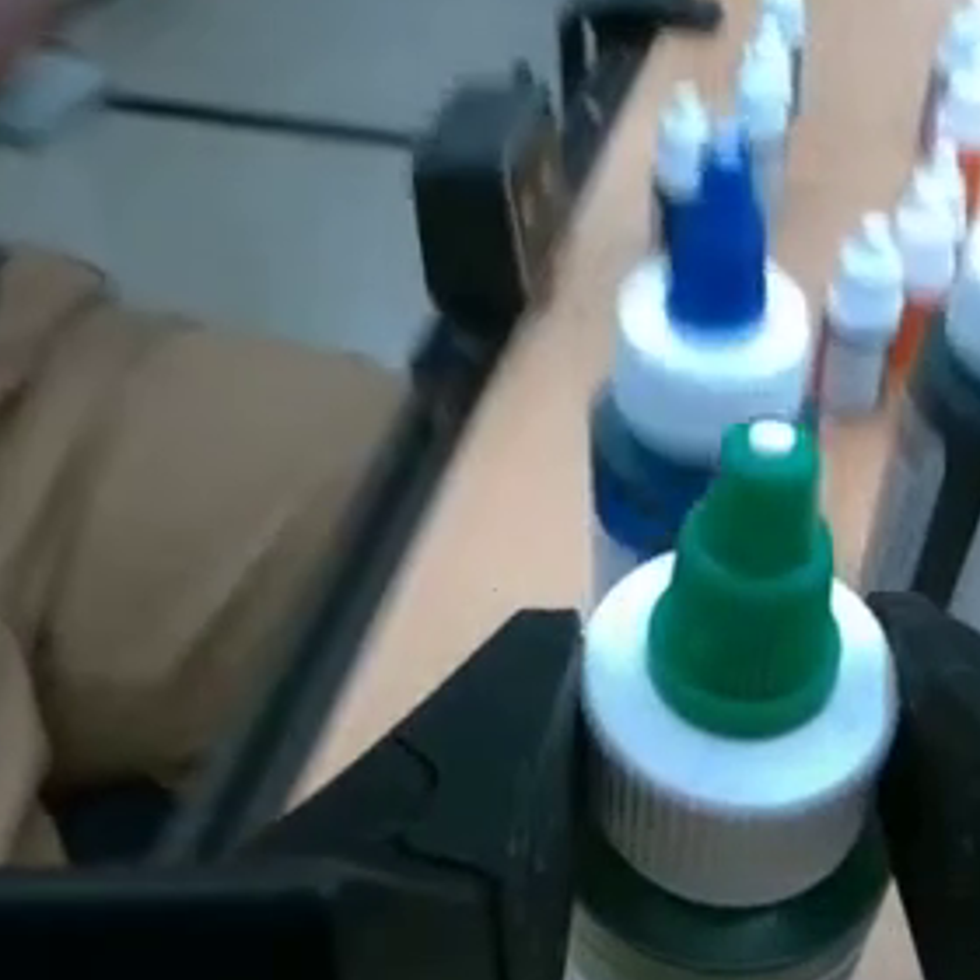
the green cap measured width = 11 mm
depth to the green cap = 83 mm
